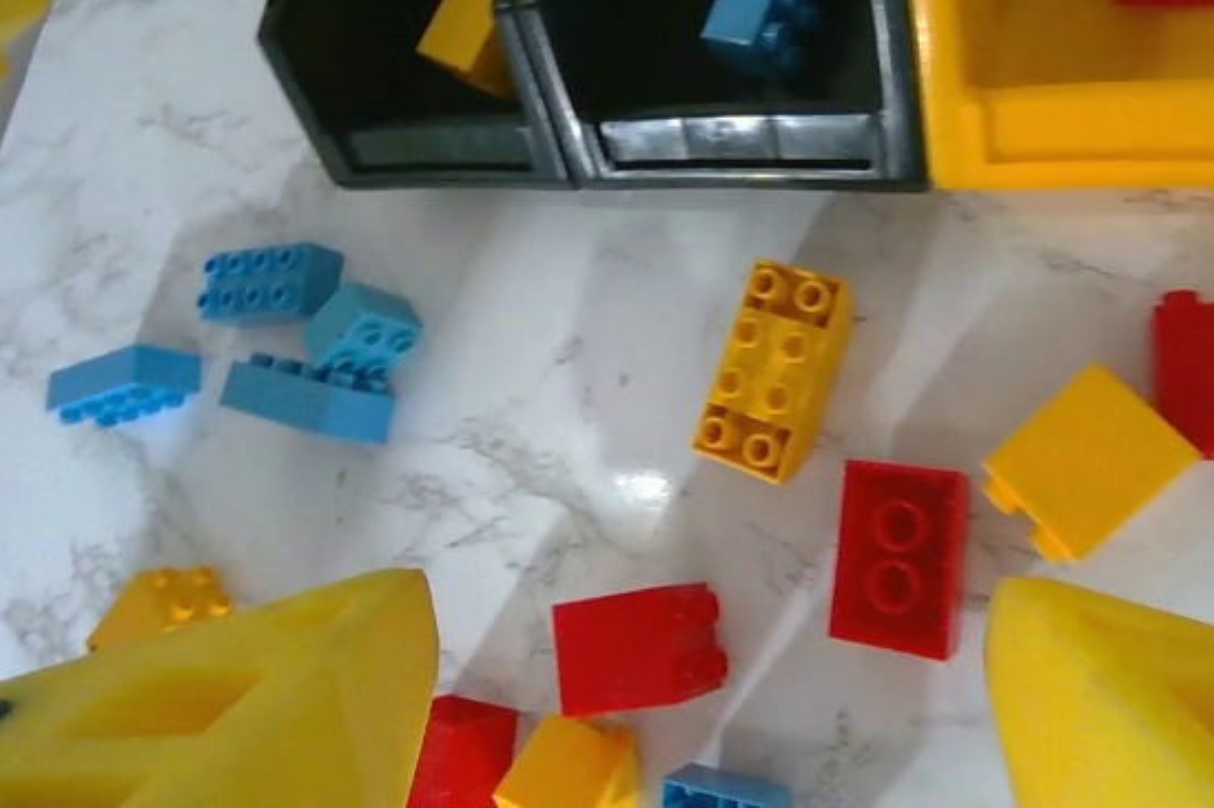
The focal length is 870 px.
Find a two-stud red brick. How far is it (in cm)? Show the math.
Location: (900, 556)
Endpoints: (891, 649), (910, 465)
Size in the image = √((910 − 891)² + (649 − 465)²) = 185 px
True size ≈ 4.8 cm
Depth = focal length × true size / size in the image = 870 × 4.8 / 185 = 22.6 cm
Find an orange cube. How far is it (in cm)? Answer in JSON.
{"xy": [1091, 459], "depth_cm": 20.9}
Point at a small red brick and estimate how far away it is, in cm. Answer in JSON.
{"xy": [639, 647], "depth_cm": 24.6}
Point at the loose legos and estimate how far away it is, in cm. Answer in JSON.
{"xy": [158, 603], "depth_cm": 33.6}
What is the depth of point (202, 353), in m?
0.41
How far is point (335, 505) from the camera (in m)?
0.35
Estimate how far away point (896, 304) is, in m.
0.27
